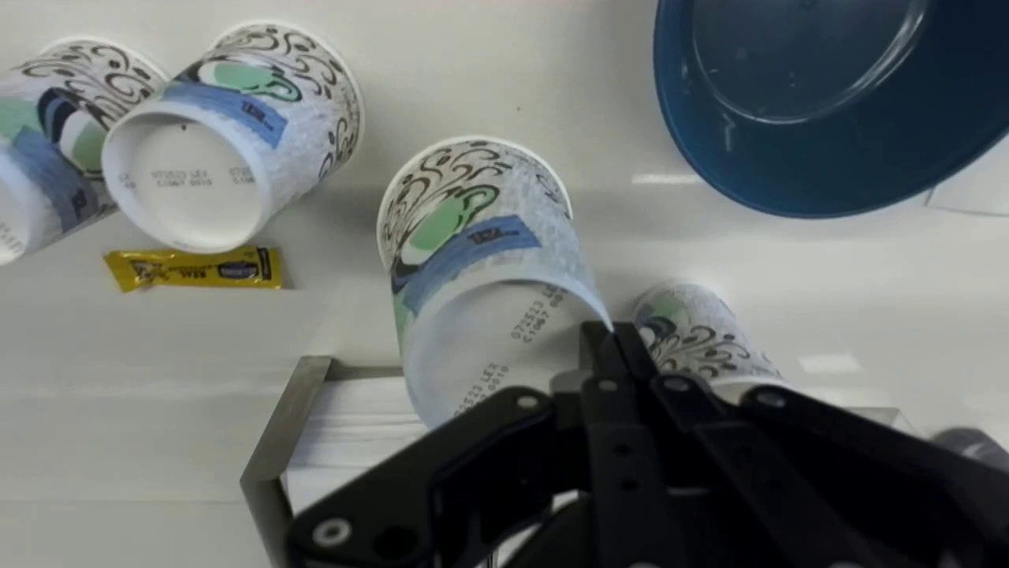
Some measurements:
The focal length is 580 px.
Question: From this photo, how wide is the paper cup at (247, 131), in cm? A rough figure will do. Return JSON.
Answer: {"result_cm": 6}

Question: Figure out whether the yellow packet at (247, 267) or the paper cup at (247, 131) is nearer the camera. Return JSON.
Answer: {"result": "paper cup"}

